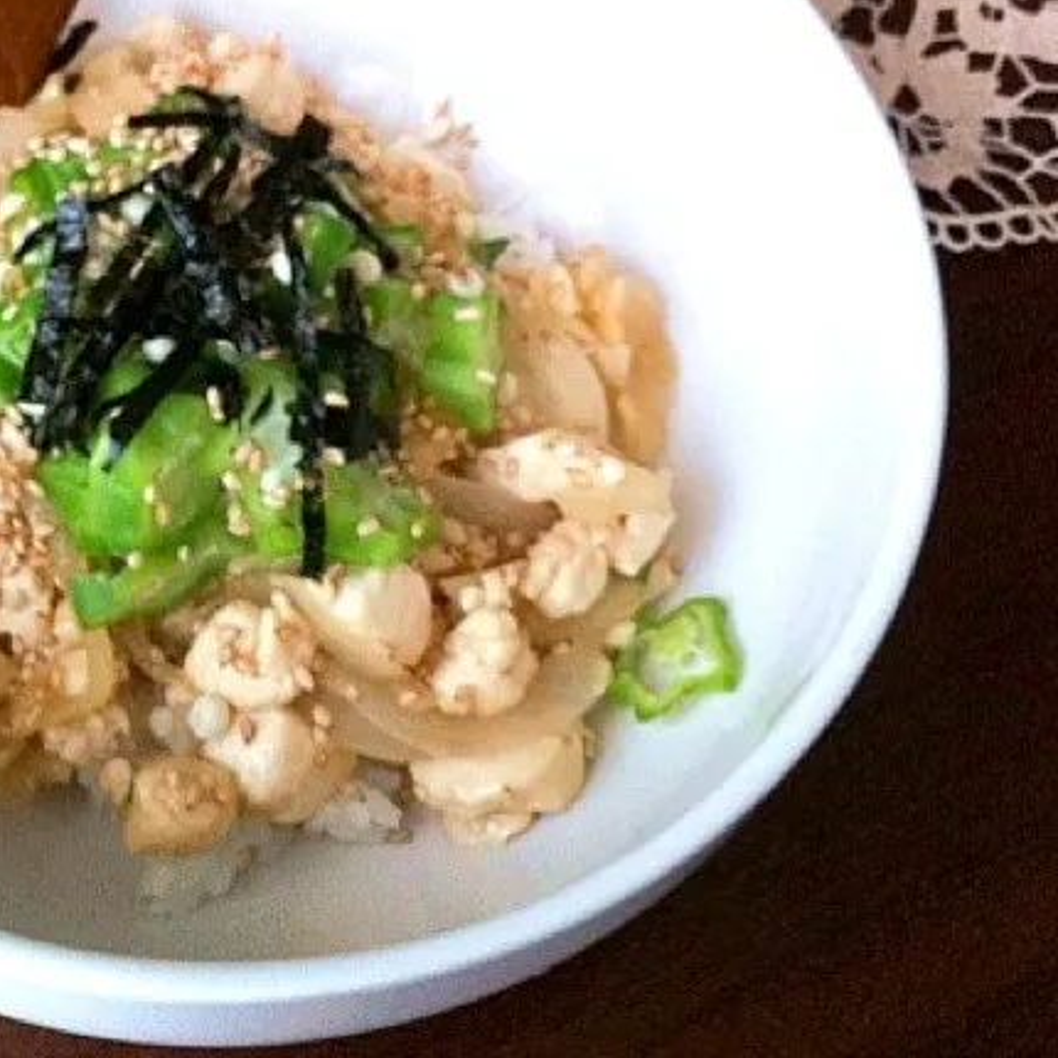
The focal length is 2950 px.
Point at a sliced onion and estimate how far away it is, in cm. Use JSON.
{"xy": [453, 734], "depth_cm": 35.8}
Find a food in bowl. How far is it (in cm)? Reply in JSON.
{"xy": [225, 471], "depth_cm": 36.5}
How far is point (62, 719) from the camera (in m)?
0.360
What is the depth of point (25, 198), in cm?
38.8
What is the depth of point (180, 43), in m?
0.415
